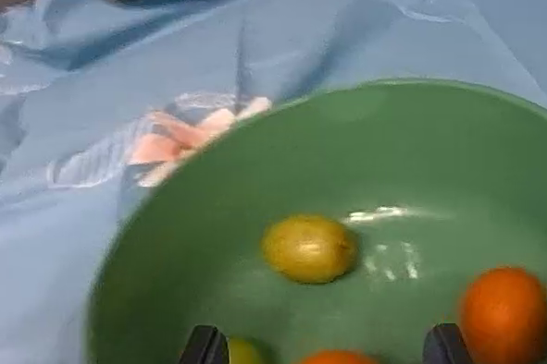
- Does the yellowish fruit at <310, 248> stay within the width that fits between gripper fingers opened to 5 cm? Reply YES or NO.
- YES
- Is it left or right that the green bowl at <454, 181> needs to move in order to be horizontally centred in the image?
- Left
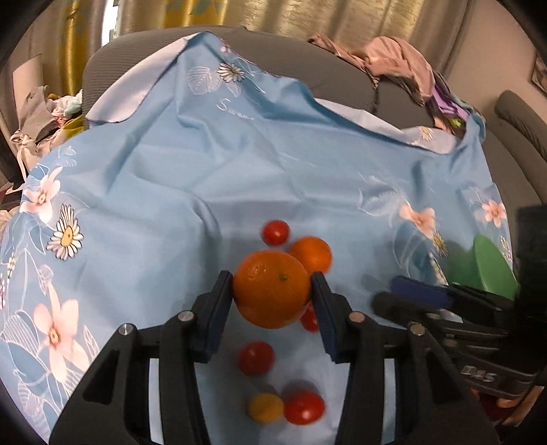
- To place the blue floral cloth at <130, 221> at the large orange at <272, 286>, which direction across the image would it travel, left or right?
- Right
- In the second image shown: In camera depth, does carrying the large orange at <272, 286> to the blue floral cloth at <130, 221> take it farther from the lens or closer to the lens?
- Farther
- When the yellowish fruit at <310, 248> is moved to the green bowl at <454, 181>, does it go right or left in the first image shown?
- Right
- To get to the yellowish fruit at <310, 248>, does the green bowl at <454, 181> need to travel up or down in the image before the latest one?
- Down
